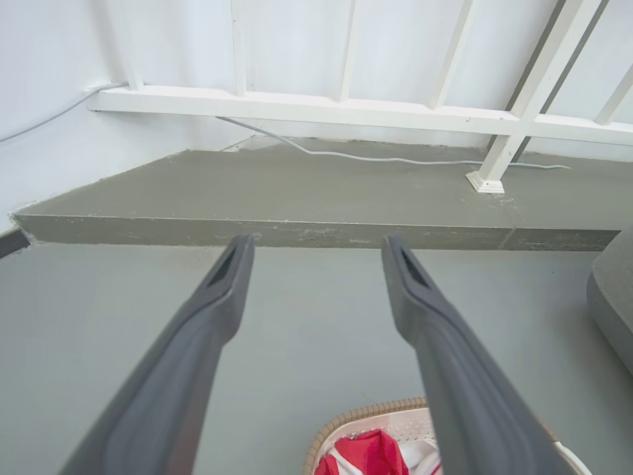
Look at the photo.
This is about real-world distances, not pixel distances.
Length of the straight line joining the spot at 75,105 and the spot at 474,90? Round it. Around 93 centimeters.
Which of the spot at 362,74 and the spot at 69,255 is at the front, depth-wise? The spot at 69,255.
Say the depth of the spot at 380,134. Round it. Around 91 centimeters.
